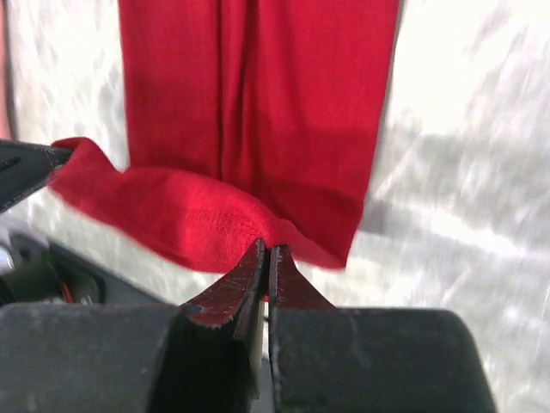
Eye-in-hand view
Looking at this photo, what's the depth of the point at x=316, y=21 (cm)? 21.7 cm
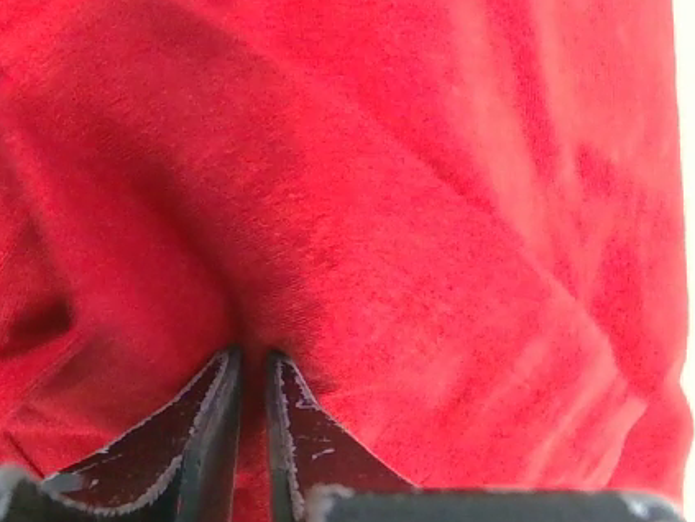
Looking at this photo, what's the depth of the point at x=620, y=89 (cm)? 17.1 cm
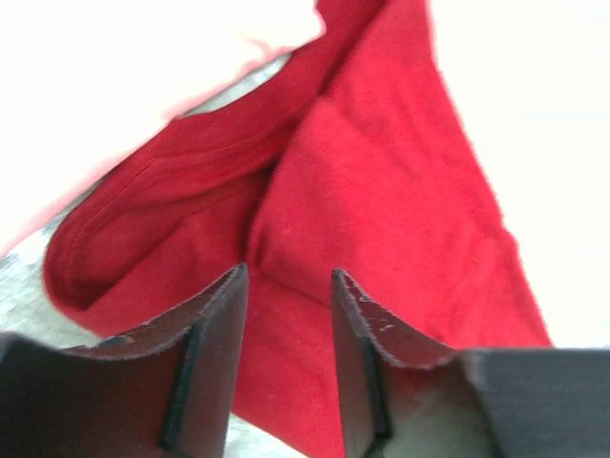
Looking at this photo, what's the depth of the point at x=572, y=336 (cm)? 42.4 cm
